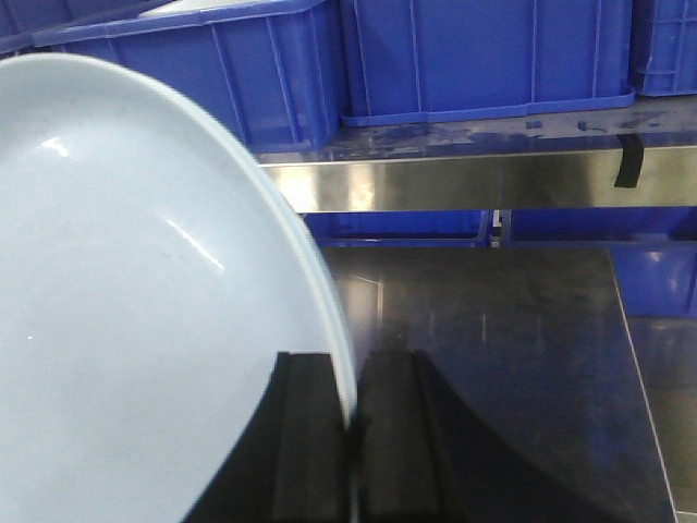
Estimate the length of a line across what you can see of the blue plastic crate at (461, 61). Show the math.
True size ≈ 32.4 cm
Endpoints: (349, 63), (628, 60)
Apparent size = √((628 − 349)² + (63 − 60)²) = 279 px
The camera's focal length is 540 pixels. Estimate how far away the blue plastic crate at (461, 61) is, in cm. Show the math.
Distance from the camera = focal length × true size ÷ apparent size = 540 × 32.4 ÷ 279 = 62.7 cm
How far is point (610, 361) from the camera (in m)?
0.40
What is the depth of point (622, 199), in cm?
50.3
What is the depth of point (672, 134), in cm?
49.8
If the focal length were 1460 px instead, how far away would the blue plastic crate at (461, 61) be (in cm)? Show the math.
Distance from the camera = focal length × true size ÷ apparent size = 1460 × 32.4 ÷ 279 = 169.5 cm
